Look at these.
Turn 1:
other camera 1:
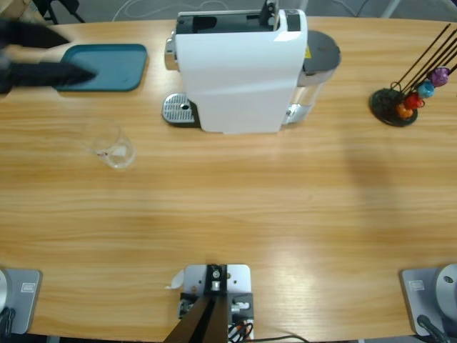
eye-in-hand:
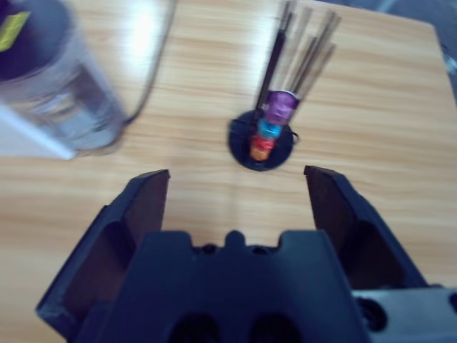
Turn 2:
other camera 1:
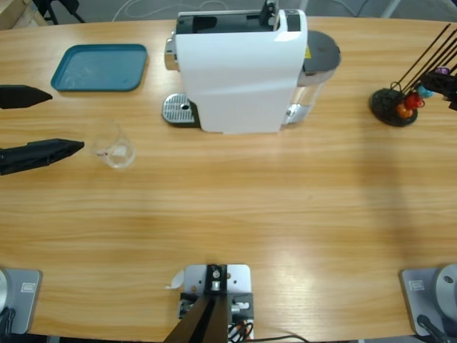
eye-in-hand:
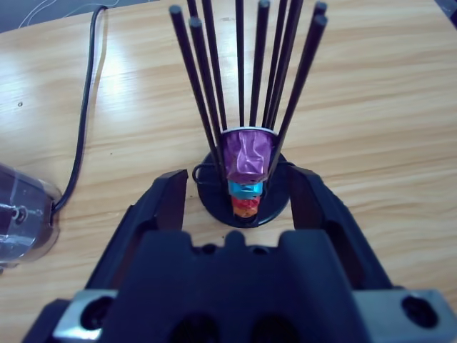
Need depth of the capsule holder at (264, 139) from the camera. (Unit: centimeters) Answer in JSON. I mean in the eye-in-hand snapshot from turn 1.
{"value_cm": 26.9}
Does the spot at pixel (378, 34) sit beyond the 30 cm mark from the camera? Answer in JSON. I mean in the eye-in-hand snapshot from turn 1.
{"value": true}
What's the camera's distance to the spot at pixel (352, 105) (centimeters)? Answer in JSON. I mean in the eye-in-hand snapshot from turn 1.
{"value_cm": 38.8}
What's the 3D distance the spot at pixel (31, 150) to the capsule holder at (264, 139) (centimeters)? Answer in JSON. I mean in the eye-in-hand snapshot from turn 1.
{"value_cm": 32.1}
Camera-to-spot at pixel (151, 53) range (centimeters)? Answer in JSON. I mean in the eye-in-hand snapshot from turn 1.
{"value_cm": 38.6}
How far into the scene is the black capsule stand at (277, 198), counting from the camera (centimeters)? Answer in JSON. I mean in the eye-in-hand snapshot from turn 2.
{"value_cm": 23.6}
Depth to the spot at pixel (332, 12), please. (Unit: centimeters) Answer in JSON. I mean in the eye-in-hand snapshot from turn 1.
{"value_cm": 45.6}
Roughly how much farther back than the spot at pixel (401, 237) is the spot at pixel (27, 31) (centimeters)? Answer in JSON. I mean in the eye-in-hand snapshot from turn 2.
{"value_cm": 12.9}
